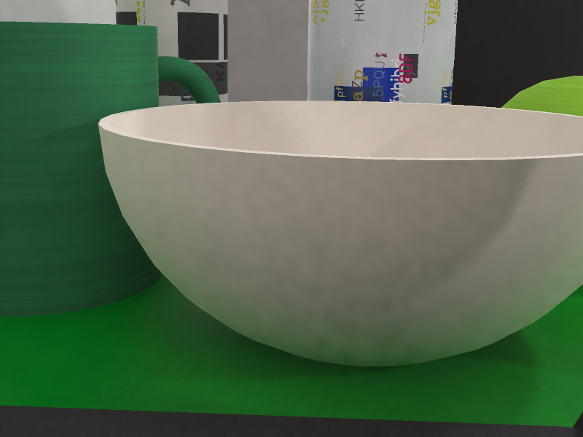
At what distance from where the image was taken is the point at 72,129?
9.61 inches

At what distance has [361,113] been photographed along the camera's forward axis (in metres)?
0.311

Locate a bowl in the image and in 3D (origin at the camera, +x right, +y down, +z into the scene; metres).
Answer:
(356, 220), at (0.014, 0.000, 0.163)

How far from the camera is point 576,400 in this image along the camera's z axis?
198mm

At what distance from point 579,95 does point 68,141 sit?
19.0 cm

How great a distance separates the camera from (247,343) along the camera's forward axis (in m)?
0.232

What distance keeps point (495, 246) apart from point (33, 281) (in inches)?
5.94

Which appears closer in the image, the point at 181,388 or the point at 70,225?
the point at 181,388

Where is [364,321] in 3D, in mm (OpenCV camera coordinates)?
(17, 24, 181)

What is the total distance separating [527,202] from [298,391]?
7.7cm

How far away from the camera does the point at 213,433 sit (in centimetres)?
15.4

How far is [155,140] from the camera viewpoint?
182 millimetres

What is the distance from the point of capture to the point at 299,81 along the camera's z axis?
3.185 m

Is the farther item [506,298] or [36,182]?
[36,182]

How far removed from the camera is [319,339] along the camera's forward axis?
0.627 ft

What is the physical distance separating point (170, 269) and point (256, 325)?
0.027m

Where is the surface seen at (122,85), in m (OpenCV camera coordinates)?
(-0.055, -0.044, 0.254)

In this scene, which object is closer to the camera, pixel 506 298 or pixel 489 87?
pixel 506 298
